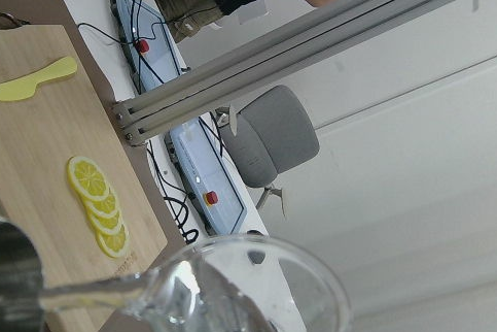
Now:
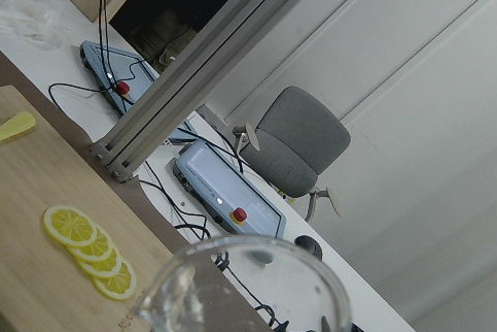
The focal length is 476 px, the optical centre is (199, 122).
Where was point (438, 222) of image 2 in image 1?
[368, 249]
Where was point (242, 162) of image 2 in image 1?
[223, 146]
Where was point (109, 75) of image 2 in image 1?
[134, 30]
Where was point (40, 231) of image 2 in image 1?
[63, 177]
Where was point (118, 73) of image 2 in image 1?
[142, 30]
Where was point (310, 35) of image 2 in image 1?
hidden
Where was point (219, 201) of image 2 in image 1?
[197, 180]
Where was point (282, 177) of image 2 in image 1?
[245, 165]
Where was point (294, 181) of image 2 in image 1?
[255, 173]
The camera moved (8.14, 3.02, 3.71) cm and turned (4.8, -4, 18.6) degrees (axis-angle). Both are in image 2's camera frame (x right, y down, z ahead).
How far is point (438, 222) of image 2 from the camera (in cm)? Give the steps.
In image 1: (368, 249)
Lens distortion: small
Corrected for the turn = (368, 249) rotated by (-4.8, 4, -18.6) degrees = (450, 227)
Disparity in x = 450 - 438 = 12 px
Pixels from centre = 450 - 199 = 251 px
Depth = (focal length · move right - pixels from centre · move ahead) / disparity = (476 · 8.14 - 251 · 3.71) / 12 = (3874.64 - 931.21) / 12 = 2943.43 / 12 = 245.3 cm
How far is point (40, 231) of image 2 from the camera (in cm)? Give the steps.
In image 1: (63, 177)
Lens distortion: small
Corrected for the turn = (63, 177) rotated by (-4.8, 4, -18.6) degrees = (127, 252)
Disparity in x = 127 - 40 = 87 px
Pixels from centre = 127 - 199 = -72 px
Depth = (focal length · move right - pixels from centre · move ahead) / disparity = (476 · 8.14 - (-72) · 3.71) / 87 = (3874.64 - (-267.12)) / 87 = 4141.76 / 87 = 47.6 cm
